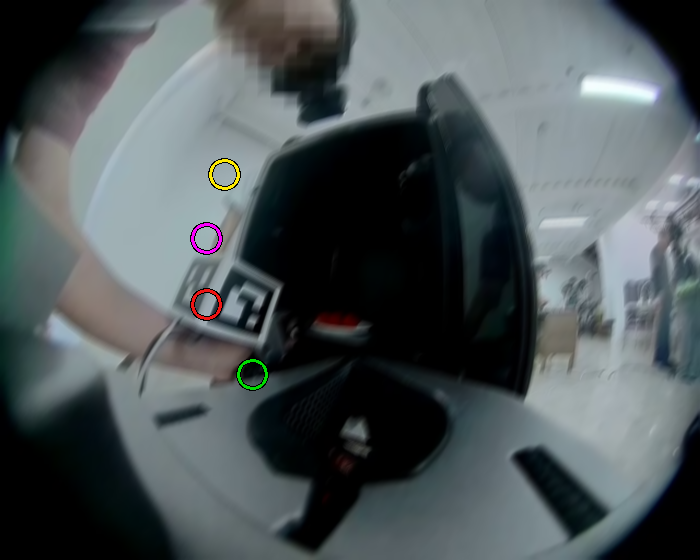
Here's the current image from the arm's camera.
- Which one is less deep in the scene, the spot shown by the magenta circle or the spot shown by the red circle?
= spot shown by the red circle
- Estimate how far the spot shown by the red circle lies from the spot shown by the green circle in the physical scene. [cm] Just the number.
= 9.8
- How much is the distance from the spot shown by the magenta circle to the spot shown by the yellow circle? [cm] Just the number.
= 75.4
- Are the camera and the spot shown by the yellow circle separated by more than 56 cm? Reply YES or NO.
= YES
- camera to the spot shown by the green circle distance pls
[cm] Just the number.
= 14.5
